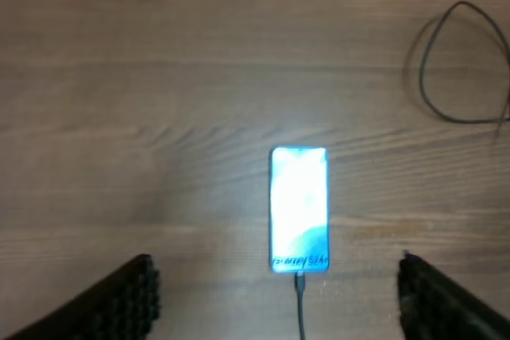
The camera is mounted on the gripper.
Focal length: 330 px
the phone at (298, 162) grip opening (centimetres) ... 7.5
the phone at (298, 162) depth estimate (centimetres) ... 43.6
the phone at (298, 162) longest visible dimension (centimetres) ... 15.8
